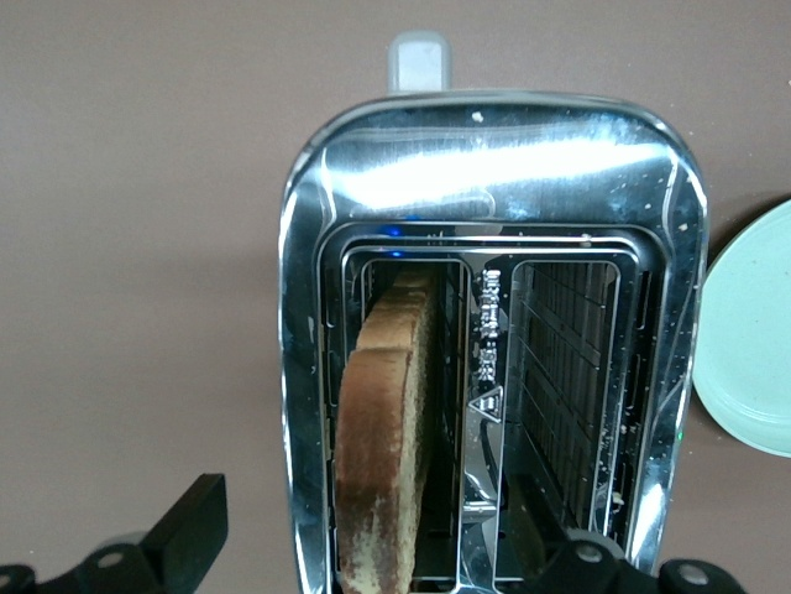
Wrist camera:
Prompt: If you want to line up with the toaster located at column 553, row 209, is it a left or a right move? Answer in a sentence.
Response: Relative to my fingers, the toaster located at column 553, row 209 is on my right.

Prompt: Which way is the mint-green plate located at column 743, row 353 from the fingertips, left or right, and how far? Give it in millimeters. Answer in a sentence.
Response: To line the gripper up with the mint-green plate located at column 743, row 353, it needs to move 265 mm right.

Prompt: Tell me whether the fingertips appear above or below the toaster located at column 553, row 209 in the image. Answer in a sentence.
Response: The fingertips appear below the toaster located at column 553, row 209 in the image.

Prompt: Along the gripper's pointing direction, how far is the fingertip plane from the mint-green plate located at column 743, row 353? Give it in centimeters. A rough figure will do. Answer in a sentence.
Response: Along the gripper's pointing direction, the mint-green plate located at column 743, row 353 lies ahead of the fingertips by 19 cm.

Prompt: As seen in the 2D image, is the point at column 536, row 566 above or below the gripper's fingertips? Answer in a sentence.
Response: In the 2D image, the point at column 536, row 566 is below the gripper's fingertips.

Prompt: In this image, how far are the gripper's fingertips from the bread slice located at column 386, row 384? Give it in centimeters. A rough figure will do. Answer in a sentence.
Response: From the end effector fingertips to the bread slice located at column 386, row 384 it is 5 cm.

